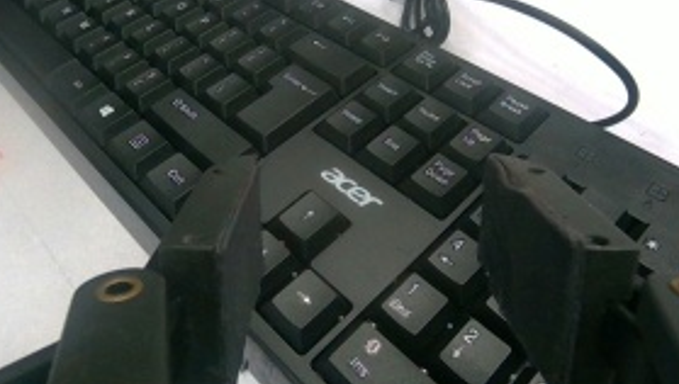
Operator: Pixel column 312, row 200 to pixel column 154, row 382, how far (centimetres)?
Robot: Roughly 11.3 centimetres.
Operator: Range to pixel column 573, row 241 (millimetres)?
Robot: Roughly 72 millimetres.
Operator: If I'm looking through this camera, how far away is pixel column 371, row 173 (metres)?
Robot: Roughly 0.173 metres.
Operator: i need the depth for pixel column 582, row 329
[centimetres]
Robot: Roughly 7.4 centimetres.
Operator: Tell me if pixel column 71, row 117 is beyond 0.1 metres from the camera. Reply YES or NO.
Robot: YES.
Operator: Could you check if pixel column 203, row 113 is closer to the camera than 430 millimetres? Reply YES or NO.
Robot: YES.
